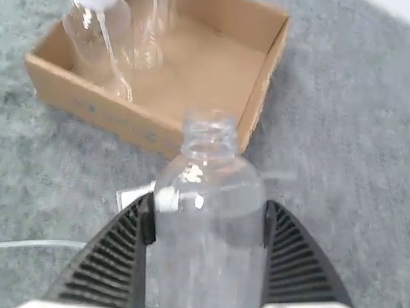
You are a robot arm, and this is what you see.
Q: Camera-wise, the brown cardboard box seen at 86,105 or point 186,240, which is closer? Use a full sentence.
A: Of the brown cardboard box seen at 86,105 and point 186,240, the one in front from the camera's view is point 186,240.
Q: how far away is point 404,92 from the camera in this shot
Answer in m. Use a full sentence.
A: The distance between the lens and point 404,92 is 0.36m.
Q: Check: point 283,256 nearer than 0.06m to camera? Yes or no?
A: No.
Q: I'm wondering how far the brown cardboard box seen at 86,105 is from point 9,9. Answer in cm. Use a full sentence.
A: In the real scene, point 9,9 and the brown cardboard box seen at 86,105 are separated by 14cm, point to point.
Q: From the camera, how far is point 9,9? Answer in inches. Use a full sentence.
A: Point 9,9 appears at a camera distance of 12in.
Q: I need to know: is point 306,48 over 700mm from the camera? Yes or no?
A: No.
